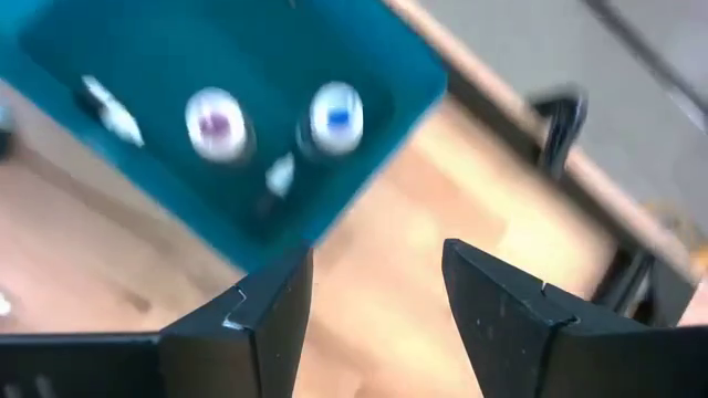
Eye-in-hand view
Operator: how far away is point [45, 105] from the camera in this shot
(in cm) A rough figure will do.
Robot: about 21cm
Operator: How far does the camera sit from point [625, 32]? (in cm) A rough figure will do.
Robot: about 119cm
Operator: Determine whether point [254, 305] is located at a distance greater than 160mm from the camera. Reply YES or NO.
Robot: NO
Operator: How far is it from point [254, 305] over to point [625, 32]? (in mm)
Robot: about 1566mm
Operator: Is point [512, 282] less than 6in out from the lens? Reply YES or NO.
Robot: YES
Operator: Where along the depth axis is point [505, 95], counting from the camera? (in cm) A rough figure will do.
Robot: about 31cm
